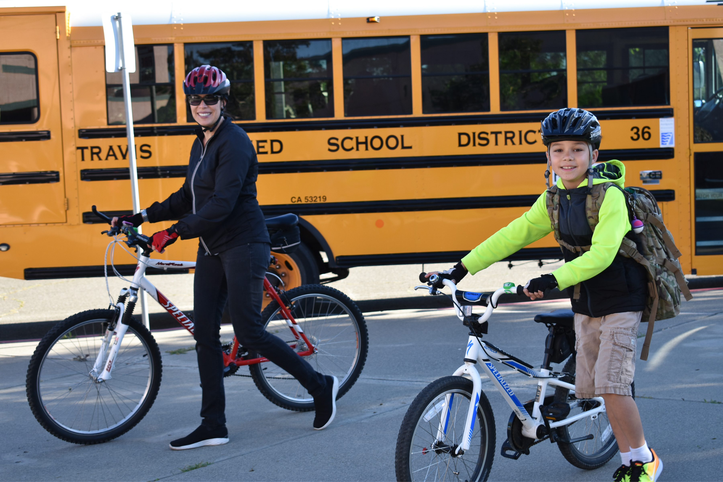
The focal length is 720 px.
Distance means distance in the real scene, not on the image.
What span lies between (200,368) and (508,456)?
1681 millimetres

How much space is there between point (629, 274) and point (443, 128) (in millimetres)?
4123

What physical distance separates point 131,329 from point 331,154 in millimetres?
3215

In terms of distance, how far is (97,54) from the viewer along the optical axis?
6398 mm

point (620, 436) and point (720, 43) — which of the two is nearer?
point (620, 436)

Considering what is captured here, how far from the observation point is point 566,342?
9.73 ft

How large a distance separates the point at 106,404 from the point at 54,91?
11.4ft

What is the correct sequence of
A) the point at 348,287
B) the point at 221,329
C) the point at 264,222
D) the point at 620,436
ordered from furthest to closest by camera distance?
the point at 348,287 > the point at 221,329 > the point at 264,222 > the point at 620,436

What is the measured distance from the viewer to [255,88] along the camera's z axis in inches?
257

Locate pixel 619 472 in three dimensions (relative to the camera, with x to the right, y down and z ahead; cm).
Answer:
(94, 84, 263)

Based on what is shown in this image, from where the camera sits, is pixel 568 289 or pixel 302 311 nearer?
pixel 568 289

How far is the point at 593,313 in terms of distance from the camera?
270cm

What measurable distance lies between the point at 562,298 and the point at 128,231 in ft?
15.3

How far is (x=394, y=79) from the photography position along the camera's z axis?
657 cm

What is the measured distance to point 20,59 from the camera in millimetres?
6340

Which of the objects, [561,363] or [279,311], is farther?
[279,311]

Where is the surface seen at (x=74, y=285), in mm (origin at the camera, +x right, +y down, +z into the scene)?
(-3931, 615, 9891)

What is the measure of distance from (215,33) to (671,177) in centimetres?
439

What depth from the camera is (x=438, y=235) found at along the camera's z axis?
22.0 feet

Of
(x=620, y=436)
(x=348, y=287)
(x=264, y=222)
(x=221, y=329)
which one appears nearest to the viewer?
(x=620, y=436)

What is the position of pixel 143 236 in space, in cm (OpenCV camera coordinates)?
(-110, -2, 365)

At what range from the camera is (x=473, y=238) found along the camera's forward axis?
22.0 ft

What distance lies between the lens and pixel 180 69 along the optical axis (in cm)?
646
